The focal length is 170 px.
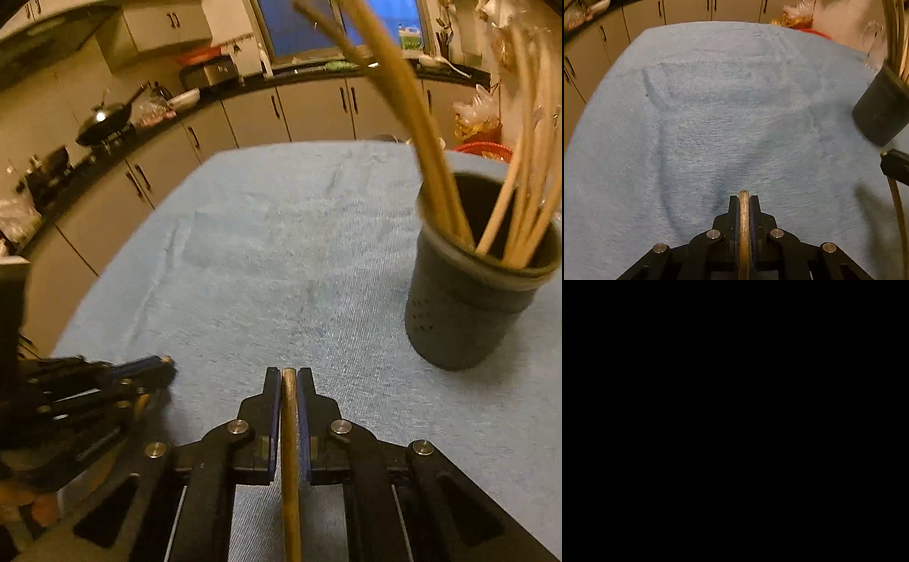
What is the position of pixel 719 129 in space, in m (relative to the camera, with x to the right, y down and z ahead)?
(-0.016, -0.011, 0.161)

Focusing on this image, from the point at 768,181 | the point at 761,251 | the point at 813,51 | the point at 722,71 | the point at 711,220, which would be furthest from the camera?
the point at 813,51

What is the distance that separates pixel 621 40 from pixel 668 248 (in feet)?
4.938

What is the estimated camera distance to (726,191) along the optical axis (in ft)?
0.419

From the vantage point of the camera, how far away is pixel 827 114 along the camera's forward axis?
190mm

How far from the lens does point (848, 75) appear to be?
266mm

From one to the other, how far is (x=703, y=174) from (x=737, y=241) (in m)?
0.073

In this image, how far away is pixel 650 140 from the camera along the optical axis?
148 mm

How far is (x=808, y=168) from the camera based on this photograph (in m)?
0.145

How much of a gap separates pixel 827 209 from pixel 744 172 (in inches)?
3.19

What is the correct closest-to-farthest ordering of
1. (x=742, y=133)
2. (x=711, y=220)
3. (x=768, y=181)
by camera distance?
1. (x=711, y=220)
2. (x=768, y=181)
3. (x=742, y=133)

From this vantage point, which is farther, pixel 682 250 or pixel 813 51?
pixel 813 51

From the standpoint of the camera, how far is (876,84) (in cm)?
13.9

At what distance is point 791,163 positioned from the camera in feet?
0.480

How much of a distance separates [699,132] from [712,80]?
3.26 inches

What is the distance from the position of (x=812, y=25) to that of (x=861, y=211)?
1.267 meters

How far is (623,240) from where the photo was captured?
9.5 cm

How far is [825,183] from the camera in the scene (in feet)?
0.450

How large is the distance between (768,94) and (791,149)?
3.07 inches

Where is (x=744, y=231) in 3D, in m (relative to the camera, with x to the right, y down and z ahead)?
(0.004, 0.050, 0.083)

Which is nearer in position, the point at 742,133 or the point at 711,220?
the point at 711,220

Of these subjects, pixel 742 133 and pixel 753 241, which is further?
pixel 742 133

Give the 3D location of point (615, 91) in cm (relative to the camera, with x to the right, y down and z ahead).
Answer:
(-16.7, -7.2, 18.7)
